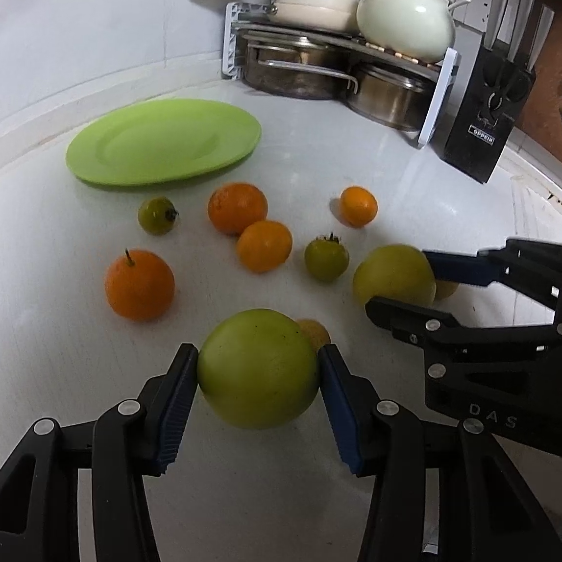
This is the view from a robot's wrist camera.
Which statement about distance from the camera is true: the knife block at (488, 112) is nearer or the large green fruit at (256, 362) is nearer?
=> the large green fruit is nearer
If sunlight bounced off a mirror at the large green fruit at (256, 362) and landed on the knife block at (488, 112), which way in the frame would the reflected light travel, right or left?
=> right
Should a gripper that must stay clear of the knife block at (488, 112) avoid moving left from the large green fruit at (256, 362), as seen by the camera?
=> no
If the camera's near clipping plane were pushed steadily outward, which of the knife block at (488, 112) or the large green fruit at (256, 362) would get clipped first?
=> the large green fruit
